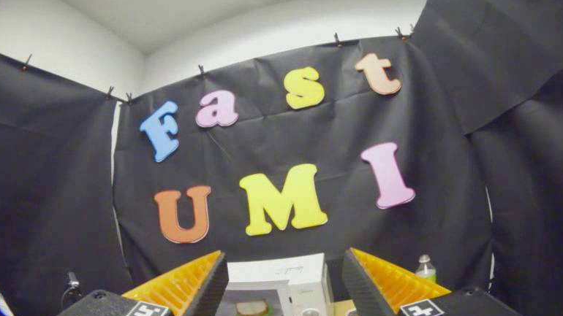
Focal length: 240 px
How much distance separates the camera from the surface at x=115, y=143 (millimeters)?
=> 1075 millimeters.
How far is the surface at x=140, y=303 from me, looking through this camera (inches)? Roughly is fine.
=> 3 inches.
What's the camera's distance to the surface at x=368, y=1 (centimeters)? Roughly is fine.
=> 163 centimeters.
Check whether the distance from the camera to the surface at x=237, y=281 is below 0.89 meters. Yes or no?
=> Yes.
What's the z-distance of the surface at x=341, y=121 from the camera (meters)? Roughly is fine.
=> 1.05 meters.
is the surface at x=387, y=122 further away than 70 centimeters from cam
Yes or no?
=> Yes.
